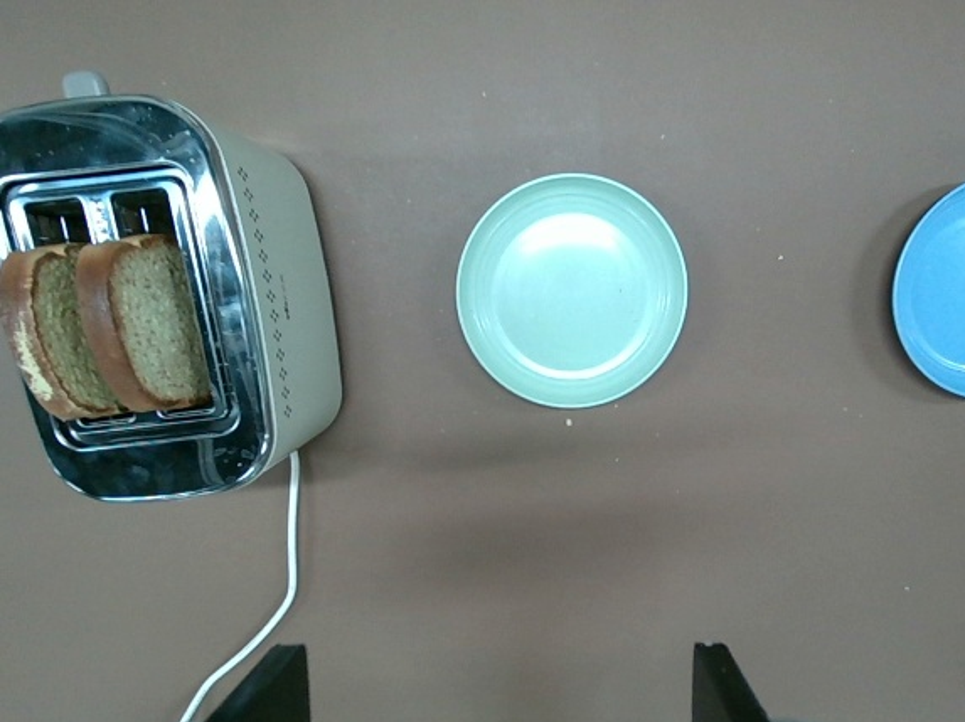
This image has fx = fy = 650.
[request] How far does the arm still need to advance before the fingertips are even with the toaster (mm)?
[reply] approx. 235 mm
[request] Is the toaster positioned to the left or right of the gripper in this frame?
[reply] left
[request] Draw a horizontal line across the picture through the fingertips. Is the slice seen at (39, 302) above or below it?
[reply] above
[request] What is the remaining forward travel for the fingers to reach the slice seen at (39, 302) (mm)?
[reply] approx. 214 mm
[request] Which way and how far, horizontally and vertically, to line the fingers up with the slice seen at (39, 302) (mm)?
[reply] 278 mm to the left; 106 mm up
